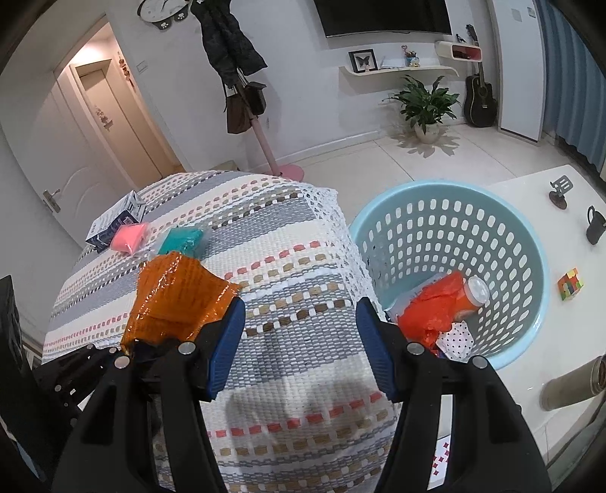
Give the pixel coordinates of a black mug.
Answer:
[595, 227]

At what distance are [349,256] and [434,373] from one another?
0.430 ft

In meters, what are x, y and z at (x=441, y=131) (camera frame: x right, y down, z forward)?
(1.168, -0.966, 1.532)

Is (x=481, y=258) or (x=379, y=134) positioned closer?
(x=481, y=258)

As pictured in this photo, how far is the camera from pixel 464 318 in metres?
0.31

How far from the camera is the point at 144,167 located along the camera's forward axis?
2448 millimetres

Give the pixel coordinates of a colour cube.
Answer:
(570, 283)

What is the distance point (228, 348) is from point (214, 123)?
174.2 centimetres

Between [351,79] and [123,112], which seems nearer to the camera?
[351,79]

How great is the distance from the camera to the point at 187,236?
0.635ft

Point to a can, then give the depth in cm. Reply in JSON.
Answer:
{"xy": [471, 297], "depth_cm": 28.7}

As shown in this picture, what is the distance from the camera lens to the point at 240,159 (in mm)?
1677

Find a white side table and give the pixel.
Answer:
[568,265]

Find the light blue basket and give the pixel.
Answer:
(530, 242)

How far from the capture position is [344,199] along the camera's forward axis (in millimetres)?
1312

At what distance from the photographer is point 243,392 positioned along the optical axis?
0.12 m

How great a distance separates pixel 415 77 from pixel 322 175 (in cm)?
112.0

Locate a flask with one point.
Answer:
(572, 383)

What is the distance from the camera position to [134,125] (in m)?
2.21

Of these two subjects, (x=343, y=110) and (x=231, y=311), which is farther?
(x=343, y=110)

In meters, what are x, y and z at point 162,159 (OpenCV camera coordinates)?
(-1.974, -1.224, 2.690)

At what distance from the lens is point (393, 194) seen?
0.30 meters

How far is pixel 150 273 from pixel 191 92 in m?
1.67
